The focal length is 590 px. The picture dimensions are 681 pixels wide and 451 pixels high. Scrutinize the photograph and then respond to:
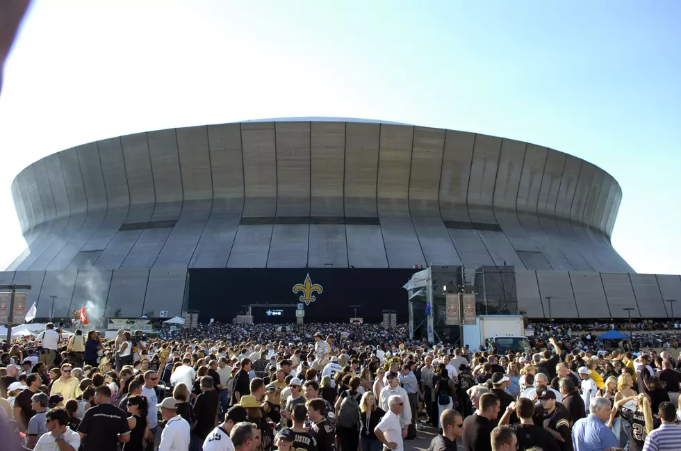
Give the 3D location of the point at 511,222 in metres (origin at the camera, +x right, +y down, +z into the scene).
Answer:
(13.58, -0.28, 46.94)

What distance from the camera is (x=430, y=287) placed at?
28125 mm

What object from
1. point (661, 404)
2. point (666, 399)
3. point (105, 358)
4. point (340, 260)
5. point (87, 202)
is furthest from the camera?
point (87, 202)

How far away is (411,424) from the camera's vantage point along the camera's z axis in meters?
9.57

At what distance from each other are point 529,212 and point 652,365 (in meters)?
35.0

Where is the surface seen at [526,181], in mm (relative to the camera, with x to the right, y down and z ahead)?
(15006, -3590, 47594)

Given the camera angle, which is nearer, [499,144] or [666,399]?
[666,399]

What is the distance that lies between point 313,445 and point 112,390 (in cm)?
397

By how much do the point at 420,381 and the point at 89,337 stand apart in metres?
8.02

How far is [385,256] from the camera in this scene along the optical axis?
4041 cm

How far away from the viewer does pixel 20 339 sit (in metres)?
22.5

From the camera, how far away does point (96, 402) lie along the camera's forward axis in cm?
661

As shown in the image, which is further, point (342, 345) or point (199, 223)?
point (199, 223)

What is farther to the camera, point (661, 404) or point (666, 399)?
point (666, 399)

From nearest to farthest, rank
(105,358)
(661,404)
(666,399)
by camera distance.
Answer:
(661,404) < (666,399) < (105,358)

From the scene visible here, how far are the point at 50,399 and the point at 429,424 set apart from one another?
27.3 feet

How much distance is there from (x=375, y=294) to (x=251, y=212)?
1238 centimetres

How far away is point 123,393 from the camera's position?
909cm

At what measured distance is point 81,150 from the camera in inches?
1854

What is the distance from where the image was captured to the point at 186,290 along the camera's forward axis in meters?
38.1

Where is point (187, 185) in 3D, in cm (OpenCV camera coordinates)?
(-1180, -307, 4562)

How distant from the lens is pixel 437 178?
150 ft

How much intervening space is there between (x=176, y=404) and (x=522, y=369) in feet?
21.2
